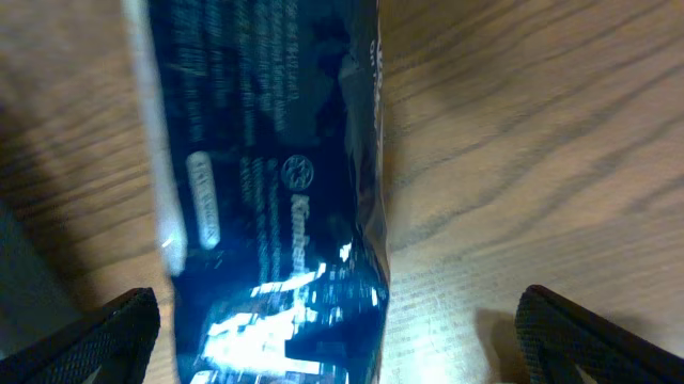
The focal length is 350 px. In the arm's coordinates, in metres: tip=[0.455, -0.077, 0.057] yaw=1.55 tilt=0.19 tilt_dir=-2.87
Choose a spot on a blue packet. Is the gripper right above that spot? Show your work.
Blue packet: pixel (260, 68)
Where the gripper would land: (338, 314)
Error right in the picture ≈ -0.016 m
Error up in the picture ≈ 0.064 m
Picture right, in the arm's axes = (cos(yaw), sin(yaw)) = (cos(1.55), sin(1.55)) = (0.021, 1.000)
Picture up, in the arm's axes = (-sin(yaw), cos(yaw)) = (-1.000, 0.021)
Move = error right × picture right + error up × picture up = -0.016 × (0.021, 1.000) + 0.064 × (-1.000, 0.021) = (-0.064, -0.015) m
New position = tip + move = (0.455, -0.077) + (-0.064, -0.015) = (0.391, -0.092) m
Distance to move = √((-0.064)² + (-0.015)²) = 0.066 m
Lined up (within 0.02 m)? 0.066 ≥ 0.02, so no
